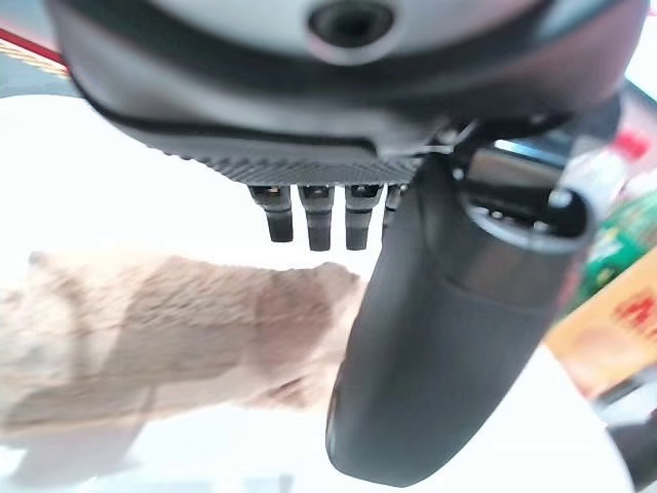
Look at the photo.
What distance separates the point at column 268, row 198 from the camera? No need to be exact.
It's about 12 cm away.
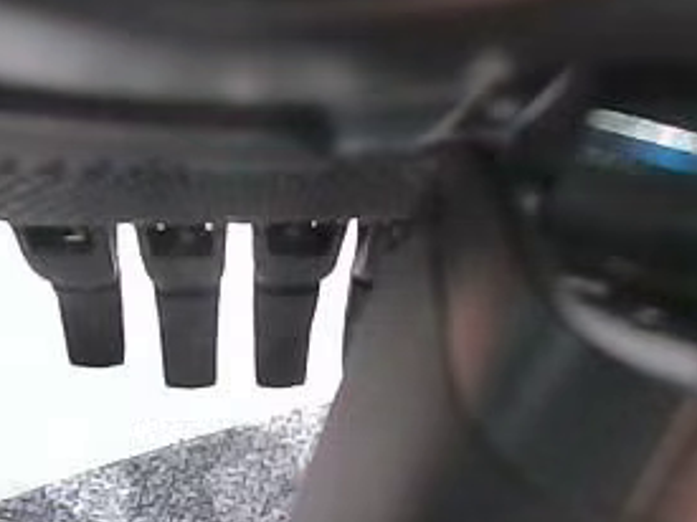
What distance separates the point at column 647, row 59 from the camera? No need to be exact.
It's about 7 cm away.
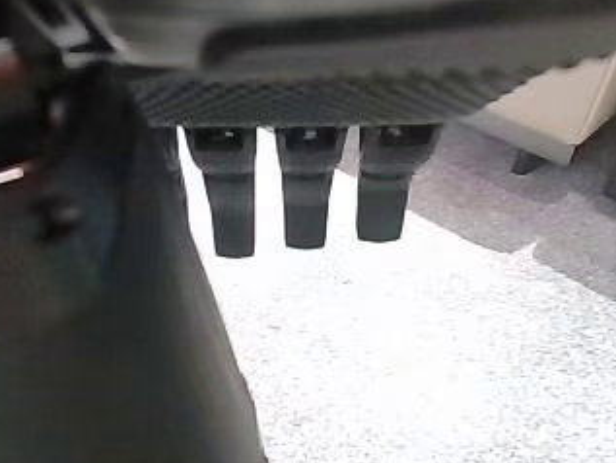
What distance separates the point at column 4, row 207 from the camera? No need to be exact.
It's about 5 cm away.
